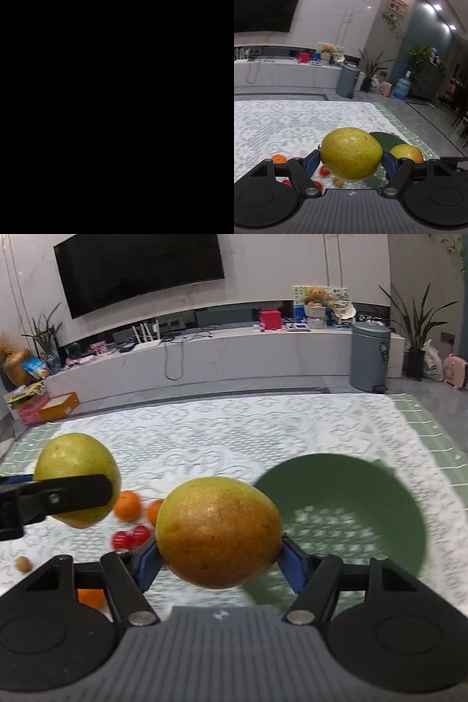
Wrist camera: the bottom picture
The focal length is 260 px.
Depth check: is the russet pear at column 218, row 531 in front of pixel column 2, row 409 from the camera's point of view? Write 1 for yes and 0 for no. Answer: 1
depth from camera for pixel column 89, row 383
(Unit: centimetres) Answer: 181.9 centimetres
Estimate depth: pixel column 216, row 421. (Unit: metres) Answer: 0.564 metres
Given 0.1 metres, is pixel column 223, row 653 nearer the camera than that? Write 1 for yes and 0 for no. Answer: 1
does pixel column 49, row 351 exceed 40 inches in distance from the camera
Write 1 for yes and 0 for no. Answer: 1
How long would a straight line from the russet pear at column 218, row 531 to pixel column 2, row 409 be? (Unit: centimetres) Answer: 314.1 centimetres
